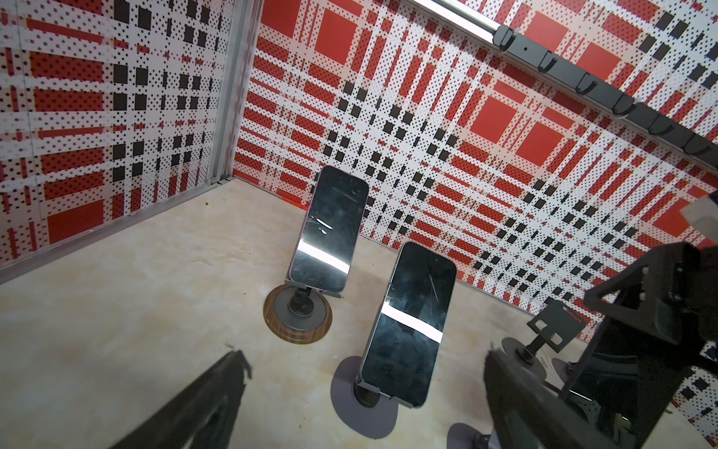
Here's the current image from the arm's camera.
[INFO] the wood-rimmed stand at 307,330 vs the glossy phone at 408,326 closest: glossy phone
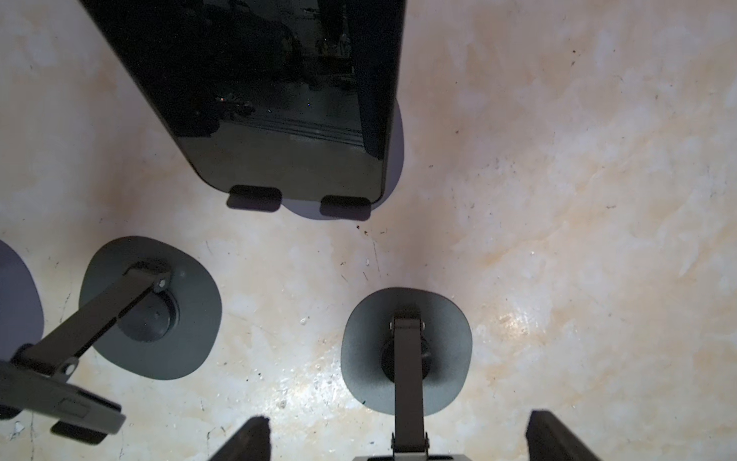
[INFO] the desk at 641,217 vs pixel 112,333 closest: desk at 641,217
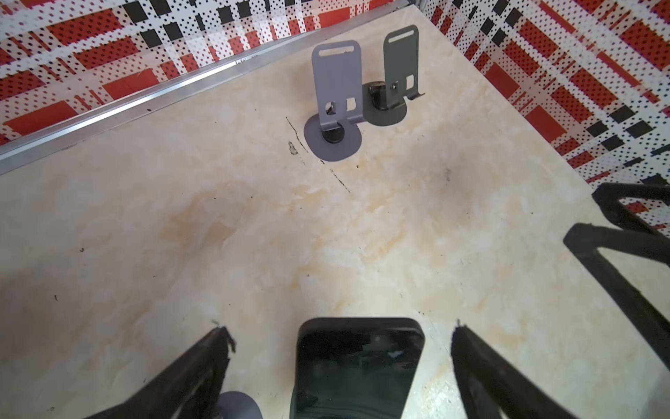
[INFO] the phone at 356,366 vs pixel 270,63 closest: phone at 356,366
